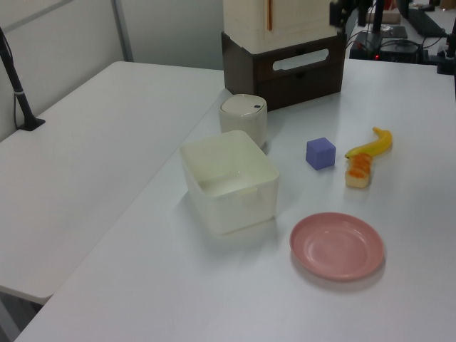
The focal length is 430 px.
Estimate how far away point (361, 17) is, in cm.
112.8
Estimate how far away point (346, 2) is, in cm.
104.7
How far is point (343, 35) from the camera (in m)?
1.10
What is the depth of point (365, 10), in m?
1.11
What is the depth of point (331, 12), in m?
1.05
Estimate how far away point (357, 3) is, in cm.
107.4
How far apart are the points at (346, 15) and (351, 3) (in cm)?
2.9
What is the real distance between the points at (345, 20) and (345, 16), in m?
0.01
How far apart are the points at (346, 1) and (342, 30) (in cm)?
7.1
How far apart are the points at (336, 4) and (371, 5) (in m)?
0.14
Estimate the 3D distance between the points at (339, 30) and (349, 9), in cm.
5.4
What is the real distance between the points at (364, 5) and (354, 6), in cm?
3.4
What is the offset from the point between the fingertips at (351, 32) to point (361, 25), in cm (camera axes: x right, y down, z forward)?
3.0, -2.2, 1.2
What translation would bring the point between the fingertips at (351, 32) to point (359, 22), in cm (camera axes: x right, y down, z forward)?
2.4, -3.0, 1.2
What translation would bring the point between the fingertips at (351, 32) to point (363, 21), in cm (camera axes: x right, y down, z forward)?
3.2, -2.8, 0.1
